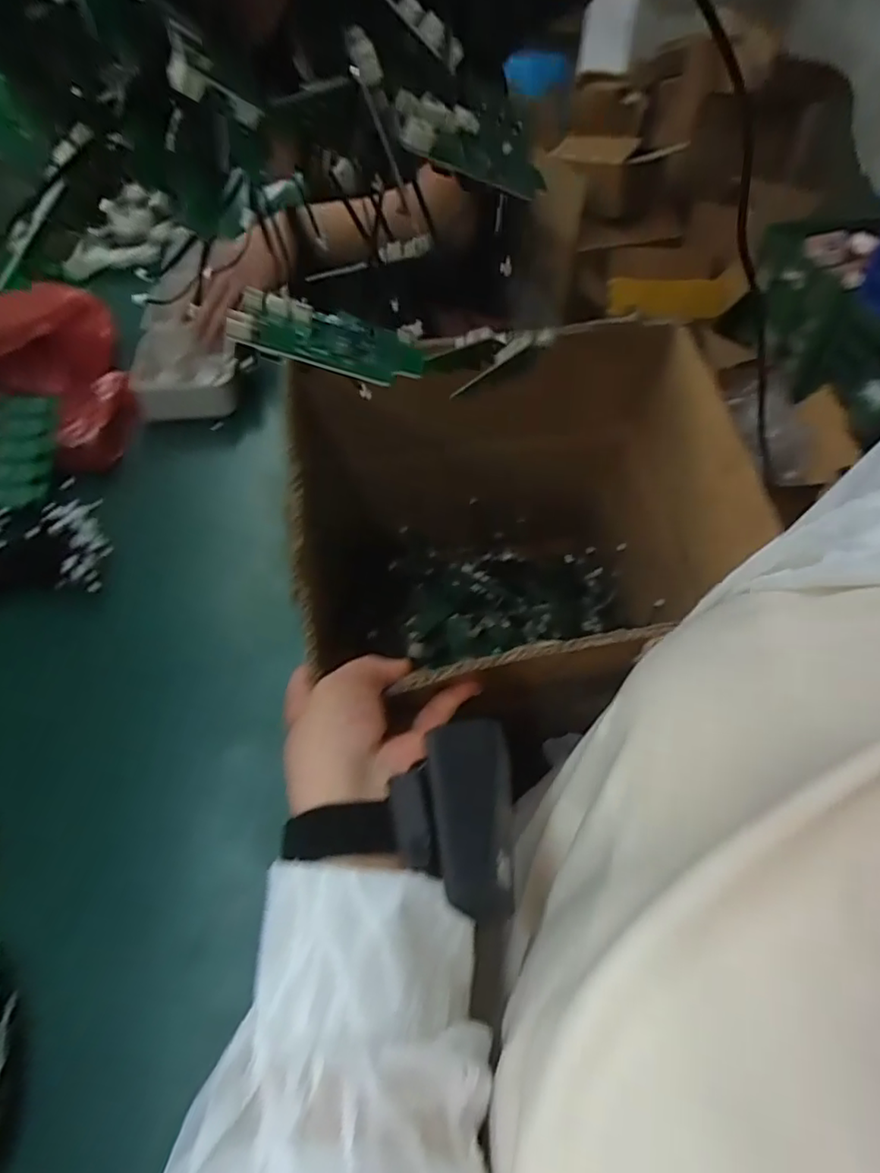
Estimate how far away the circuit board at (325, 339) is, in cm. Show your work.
Opposite edges: (232, 311), (423, 372)
Real size ≈ 7.3 cm
Apparent size = √((423 - 232)² + (372 - 311)²) = 201 px
Focal length ≈ 610 px
Depth = focal length · real size / apparent size = 610 · 7.3 / 201 = 22.2 cm
